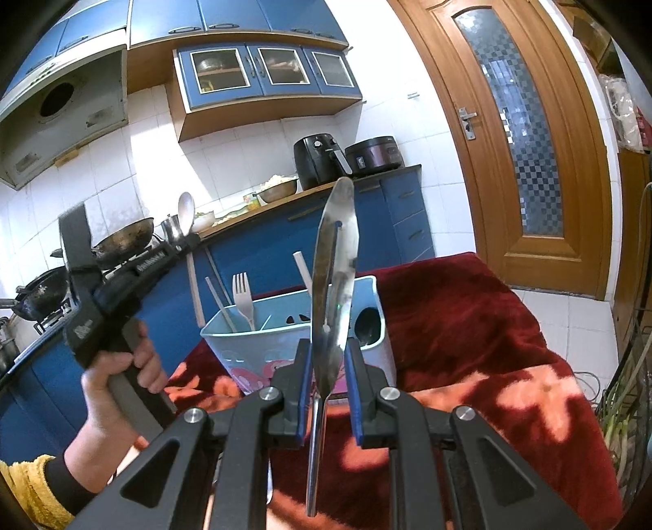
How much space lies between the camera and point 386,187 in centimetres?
115.6

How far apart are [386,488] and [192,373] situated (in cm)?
37.1

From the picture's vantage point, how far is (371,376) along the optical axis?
0.093 metres

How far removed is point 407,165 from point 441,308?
1.331 metres

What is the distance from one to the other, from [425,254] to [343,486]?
1.456 meters

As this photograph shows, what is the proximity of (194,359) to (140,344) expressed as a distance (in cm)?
28.2

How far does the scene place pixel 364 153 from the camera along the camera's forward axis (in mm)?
1249

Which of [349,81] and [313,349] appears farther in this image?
[349,81]

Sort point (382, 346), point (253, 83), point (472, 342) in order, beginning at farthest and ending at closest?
1. point (253, 83)
2. point (472, 342)
3. point (382, 346)

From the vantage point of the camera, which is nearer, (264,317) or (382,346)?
(382,346)

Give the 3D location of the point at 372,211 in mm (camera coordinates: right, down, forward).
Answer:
(208, -326, 1103)

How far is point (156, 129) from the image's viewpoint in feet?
2.822

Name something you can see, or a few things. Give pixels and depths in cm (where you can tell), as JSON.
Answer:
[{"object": "wire rack", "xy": [636, 367]}, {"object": "air fryer", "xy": [318, 159], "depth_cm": 111.4}, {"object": "box", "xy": [285, 326]}, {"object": "wooden door", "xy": [526, 143]}, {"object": "red flowered blanket", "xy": [469, 326], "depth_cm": 26.0}, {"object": "spoon", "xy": [186, 212], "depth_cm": 25.5}]

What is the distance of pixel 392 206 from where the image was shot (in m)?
1.195

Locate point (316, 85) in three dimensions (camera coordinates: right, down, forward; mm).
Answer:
(-55, -1082, 1052)

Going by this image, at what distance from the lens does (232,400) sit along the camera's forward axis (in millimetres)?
280

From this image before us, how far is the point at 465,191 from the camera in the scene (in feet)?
3.866

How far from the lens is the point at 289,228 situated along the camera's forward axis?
2.781 feet
